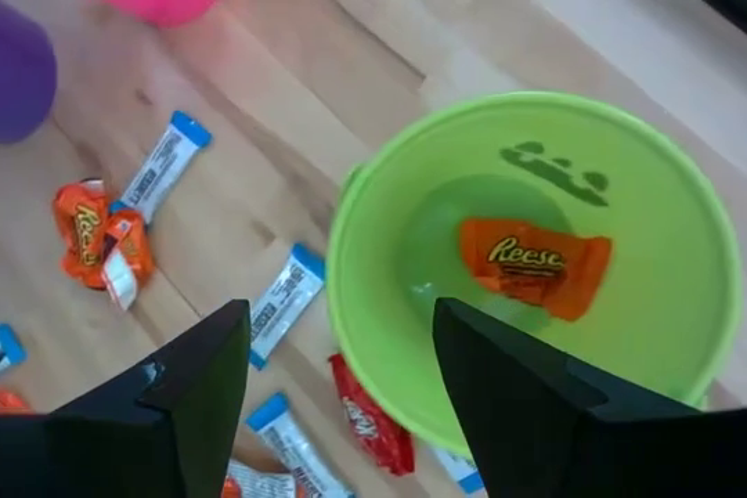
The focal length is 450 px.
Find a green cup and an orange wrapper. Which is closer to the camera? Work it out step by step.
Green cup: pixel (544, 158), depth ≈ 22.1 cm
Orange wrapper: pixel (538, 264), depth ≈ 25.2 cm
Depths: 22.1 < 25.2
Closer to the camera: green cup
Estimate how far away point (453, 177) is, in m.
0.275
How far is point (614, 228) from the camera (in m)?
0.215
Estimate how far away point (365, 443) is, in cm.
29.2
